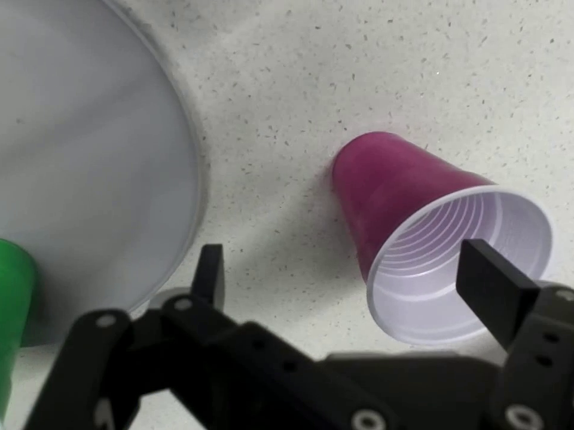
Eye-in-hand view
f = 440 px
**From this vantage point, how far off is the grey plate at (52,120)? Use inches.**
around 9.6 inches

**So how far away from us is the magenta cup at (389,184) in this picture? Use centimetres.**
around 22.1 centimetres

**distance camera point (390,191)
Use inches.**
around 8.5 inches

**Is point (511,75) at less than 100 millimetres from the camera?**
no

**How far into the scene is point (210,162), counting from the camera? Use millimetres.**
around 282 millimetres

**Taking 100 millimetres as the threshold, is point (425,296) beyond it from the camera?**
yes

